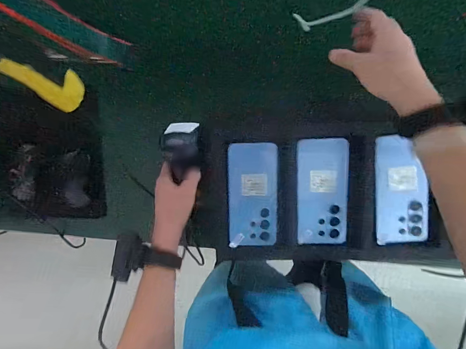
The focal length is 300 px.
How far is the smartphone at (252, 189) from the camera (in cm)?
48.3
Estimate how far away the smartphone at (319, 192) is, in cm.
47.6
